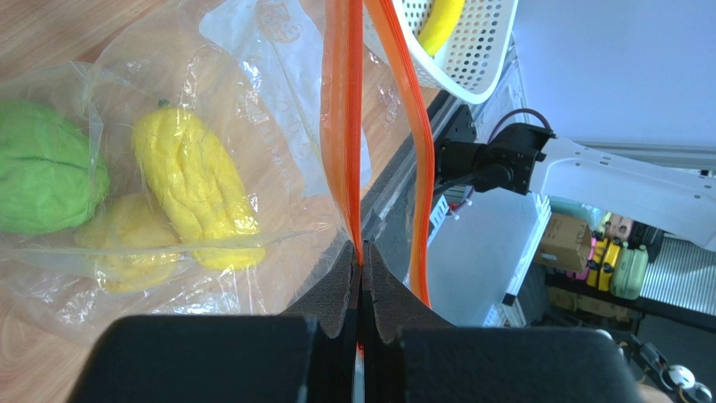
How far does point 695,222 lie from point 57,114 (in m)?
0.540

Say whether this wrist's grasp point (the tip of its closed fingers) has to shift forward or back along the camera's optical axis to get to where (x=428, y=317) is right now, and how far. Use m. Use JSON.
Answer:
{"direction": "back", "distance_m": 0.070}

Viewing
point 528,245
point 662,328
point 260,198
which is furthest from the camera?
point 662,328

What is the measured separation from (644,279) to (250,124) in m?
4.318

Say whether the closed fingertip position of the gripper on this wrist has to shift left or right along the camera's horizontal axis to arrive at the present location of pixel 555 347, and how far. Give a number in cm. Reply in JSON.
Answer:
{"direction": "right", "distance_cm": 1.8}

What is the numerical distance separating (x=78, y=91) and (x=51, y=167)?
6.5 centimetres

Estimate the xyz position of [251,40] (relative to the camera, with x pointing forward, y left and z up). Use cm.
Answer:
(31.1, 9.6, 14.2)

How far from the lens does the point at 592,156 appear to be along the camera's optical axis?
1.341 feet

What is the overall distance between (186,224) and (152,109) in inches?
3.48

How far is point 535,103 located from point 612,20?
0.696 feet

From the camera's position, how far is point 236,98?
0.309 metres

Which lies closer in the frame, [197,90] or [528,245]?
[197,90]

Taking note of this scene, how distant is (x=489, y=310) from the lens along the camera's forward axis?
2.666 ft

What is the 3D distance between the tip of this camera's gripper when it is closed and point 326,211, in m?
0.260

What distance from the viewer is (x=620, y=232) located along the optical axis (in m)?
3.541

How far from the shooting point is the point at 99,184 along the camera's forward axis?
238 millimetres

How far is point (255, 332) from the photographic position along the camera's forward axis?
0.106 ft

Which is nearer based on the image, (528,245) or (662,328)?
(528,245)

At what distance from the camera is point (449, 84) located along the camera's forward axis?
1.272ft

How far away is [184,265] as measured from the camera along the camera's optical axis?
0.951 ft

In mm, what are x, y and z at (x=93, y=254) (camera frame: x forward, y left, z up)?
(246, 185, -34)

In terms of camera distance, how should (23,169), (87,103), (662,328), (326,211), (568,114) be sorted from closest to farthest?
1. (23,169)
2. (87,103)
3. (326,211)
4. (568,114)
5. (662,328)

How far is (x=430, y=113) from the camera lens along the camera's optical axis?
1.718ft

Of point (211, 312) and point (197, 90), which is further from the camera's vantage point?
point (211, 312)

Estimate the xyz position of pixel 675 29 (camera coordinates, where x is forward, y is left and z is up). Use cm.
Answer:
(54.0, -46.8, 26.3)

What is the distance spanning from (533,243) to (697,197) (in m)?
0.605

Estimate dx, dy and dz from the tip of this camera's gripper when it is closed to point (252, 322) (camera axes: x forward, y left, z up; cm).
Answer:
(-11.6, 0.9, 0.8)
